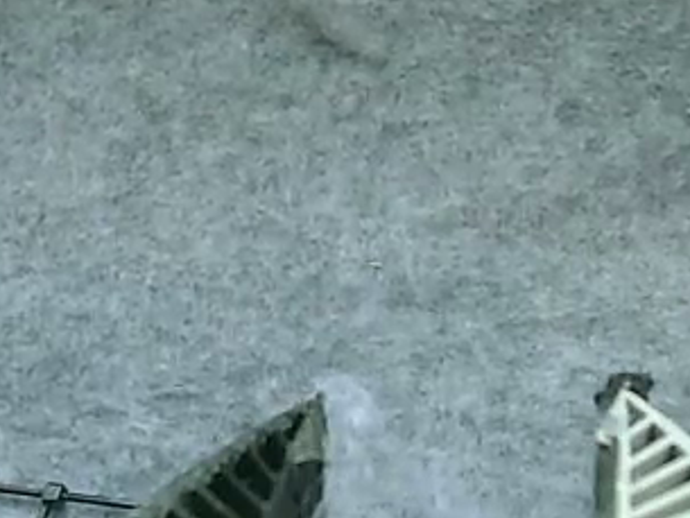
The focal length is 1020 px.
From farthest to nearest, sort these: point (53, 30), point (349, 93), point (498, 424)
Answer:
1. point (53, 30)
2. point (349, 93)
3. point (498, 424)

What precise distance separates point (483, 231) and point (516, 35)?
0.06 meters

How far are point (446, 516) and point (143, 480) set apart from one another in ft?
0.22

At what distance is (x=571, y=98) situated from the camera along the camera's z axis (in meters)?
0.26

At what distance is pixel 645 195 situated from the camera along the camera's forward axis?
0.799 feet

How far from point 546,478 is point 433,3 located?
5.12 inches

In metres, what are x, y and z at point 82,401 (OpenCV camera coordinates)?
(-0.061, 0.033, 0.239)

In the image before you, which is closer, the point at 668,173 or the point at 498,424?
the point at 498,424

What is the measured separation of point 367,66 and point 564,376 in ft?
0.32

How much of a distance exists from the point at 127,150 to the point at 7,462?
0.276 ft

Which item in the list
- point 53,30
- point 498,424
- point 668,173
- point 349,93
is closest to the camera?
point 498,424

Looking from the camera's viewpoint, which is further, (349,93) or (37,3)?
(37,3)

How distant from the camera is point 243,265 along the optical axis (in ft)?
0.81

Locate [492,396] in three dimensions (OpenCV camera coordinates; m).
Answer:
(0.033, 0.031, 0.227)

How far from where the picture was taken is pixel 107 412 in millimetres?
237

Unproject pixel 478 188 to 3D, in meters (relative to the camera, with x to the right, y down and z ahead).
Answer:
(0.033, -0.017, 0.249)

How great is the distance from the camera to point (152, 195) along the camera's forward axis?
26.0 cm

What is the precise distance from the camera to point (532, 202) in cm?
24.6

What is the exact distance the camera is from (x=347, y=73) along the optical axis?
0.27 metres

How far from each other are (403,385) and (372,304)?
2.1 centimetres

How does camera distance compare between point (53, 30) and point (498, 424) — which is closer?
point (498, 424)

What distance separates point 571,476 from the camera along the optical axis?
0.716 feet

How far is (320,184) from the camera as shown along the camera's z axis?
25.5cm
